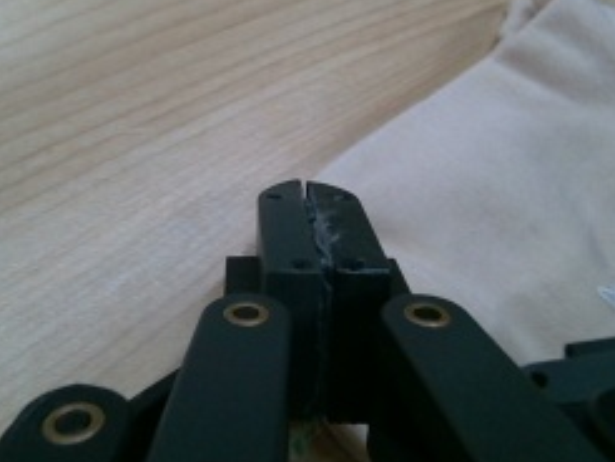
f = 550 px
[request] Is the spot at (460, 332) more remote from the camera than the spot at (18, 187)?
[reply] No
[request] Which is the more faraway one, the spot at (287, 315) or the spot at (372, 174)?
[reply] The spot at (372, 174), it's more distant.
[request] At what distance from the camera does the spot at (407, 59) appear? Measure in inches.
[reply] That's 6.3 in.
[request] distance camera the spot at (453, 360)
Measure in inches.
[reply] It's about 2.5 in away.
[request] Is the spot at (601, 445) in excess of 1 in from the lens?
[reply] Yes
